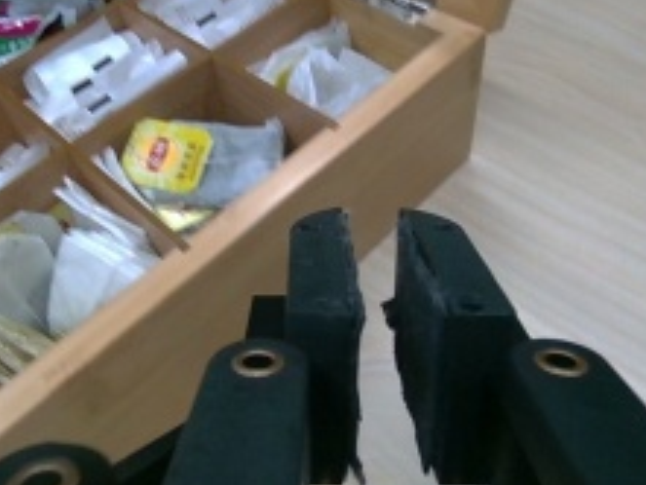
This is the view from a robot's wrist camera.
Depth of the surface at (71, 176) from the viewer? Answer in a sentence.
The surface at (71, 176) appears at a camera distance of 23.5 centimetres.

I'd like to know which is nearer the camera: the surface at (244, 208) or the surface at (469, 363). Answer in a sentence.
Between the surface at (244, 208) and the surface at (469, 363), the one that comes first in depth is the surface at (469, 363).

Say whether the surface at (340, 71) is located less than 10 centimetres from the camera that shot this. (Y/N)
N

